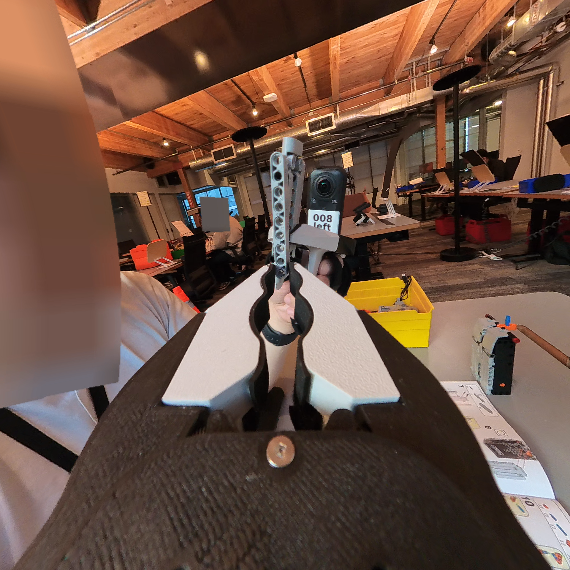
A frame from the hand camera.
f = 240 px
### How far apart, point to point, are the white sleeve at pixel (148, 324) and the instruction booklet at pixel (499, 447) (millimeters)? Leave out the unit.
520

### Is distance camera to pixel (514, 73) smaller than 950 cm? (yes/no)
yes

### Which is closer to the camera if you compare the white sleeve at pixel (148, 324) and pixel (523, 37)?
white sleeve at pixel (148, 324)

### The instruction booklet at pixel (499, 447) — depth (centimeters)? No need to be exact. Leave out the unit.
30

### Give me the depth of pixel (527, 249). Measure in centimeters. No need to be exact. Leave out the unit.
274

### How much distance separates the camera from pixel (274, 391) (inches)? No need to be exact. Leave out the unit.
19

